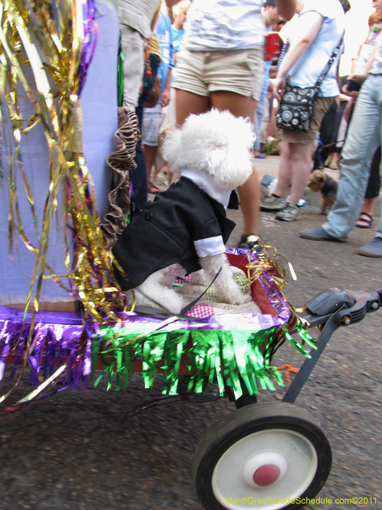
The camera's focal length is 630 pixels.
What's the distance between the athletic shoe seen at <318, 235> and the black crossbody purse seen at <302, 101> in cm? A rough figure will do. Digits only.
80
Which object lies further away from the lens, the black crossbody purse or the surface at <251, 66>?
black crossbody purse
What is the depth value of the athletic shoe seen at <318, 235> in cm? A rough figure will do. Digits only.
380
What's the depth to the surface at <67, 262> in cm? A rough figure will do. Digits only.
176
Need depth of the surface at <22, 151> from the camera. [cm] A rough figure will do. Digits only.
169
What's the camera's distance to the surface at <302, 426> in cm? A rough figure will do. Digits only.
172
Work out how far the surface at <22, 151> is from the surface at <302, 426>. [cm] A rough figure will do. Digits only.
106
